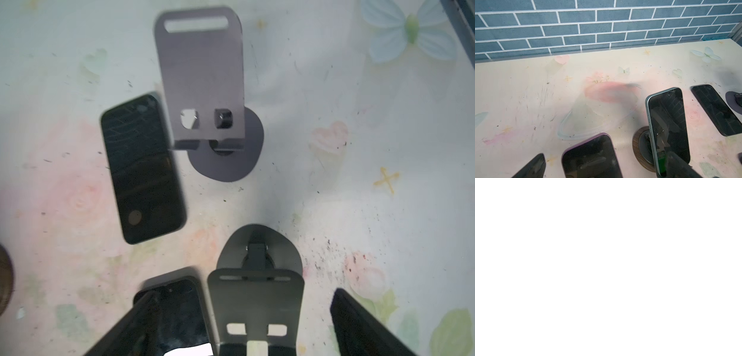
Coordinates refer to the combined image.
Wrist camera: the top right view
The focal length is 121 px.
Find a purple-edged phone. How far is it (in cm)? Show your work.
Pixel: (591, 160)
Opposite edges: (564, 174), (617, 158)
Apparent size = sqrt((617 - 564)**2 + (174 - 158)**2) = 55 px
Physical size ~ 7.1 cm
Depth = focal length * physical size / apparent size = 121 * 7.1 / 55 = 15.6 cm
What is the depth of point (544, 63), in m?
0.44
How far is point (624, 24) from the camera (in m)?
0.47
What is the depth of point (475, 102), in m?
0.34
